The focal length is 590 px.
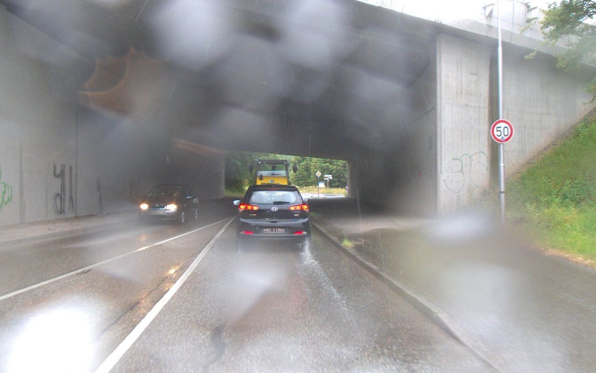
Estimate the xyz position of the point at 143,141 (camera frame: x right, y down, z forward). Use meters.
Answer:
(-8.64, -2.39, 32.69)

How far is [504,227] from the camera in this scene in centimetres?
1504

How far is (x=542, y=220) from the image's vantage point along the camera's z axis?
15.6 meters

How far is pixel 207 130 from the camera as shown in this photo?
50747 mm

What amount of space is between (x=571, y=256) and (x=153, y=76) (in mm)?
23907

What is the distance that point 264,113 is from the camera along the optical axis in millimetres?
44006

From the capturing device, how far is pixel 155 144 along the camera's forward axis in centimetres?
3512

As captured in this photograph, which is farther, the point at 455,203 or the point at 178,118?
the point at 178,118

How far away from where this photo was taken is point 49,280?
9197 mm

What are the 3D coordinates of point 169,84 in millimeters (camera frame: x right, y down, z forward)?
(-7014, -5316, 31943)

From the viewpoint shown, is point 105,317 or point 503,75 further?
point 503,75

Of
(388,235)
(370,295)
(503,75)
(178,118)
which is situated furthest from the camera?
(178,118)

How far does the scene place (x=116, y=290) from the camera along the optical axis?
8.27 m

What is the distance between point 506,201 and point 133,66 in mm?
17834

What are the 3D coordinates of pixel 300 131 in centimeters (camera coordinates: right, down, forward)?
(23, -445, 5014)

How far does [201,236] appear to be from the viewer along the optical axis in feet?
54.8

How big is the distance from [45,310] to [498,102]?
20.0 meters

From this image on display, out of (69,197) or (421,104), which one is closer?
(69,197)

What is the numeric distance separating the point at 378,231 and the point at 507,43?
415 inches

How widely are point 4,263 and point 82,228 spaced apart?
679 centimetres

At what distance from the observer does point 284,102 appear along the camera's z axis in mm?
36323

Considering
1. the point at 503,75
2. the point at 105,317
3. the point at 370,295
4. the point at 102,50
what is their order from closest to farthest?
the point at 105,317 → the point at 370,295 → the point at 503,75 → the point at 102,50

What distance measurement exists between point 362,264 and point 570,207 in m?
10.7
